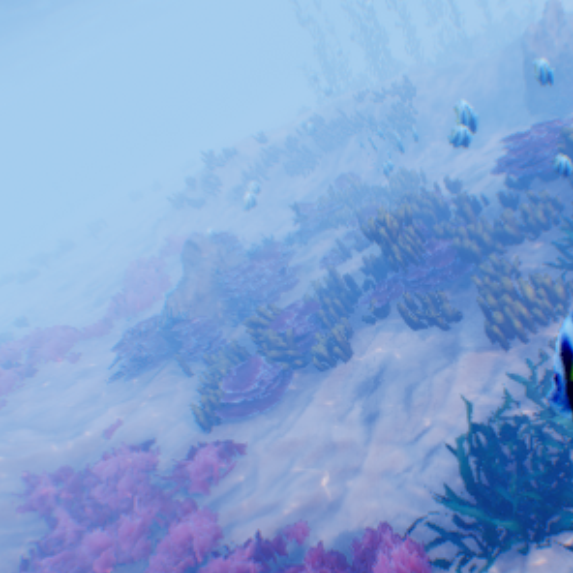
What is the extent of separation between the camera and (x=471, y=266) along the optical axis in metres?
11.8

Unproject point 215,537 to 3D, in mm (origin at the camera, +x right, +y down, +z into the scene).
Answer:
(-1082, 4001, 9626)

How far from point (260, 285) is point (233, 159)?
14.6 m

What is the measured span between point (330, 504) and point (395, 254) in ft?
16.6

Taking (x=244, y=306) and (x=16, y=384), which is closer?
(x=244, y=306)

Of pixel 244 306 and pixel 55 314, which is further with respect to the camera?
pixel 55 314

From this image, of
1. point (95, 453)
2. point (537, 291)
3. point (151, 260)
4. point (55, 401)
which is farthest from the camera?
point (151, 260)

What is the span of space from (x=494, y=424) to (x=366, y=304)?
15.3ft

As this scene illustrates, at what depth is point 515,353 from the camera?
946 centimetres

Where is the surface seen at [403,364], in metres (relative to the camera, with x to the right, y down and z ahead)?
(2.17, 1.46, 10.99)

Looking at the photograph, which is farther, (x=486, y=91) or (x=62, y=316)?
(x=62, y=316)

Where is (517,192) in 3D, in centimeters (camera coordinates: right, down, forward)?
(504, -198, 1315)

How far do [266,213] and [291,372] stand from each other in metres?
14.7

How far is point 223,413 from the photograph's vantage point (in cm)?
1270

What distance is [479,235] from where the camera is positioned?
11.9 m

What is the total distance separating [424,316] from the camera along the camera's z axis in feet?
38.0

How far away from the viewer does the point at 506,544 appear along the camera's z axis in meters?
6.26

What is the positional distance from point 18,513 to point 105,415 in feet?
11.9

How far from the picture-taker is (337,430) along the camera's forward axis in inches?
413

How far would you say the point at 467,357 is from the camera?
10070mm

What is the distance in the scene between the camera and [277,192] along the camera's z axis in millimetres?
28226

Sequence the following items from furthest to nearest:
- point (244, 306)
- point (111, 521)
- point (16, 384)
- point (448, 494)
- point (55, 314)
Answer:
1. point (55, 314)
2. point (16, 384)
3. point (244, 306)
4. point (111, 521)
5. point (448, 494)

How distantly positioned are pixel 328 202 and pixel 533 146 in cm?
902
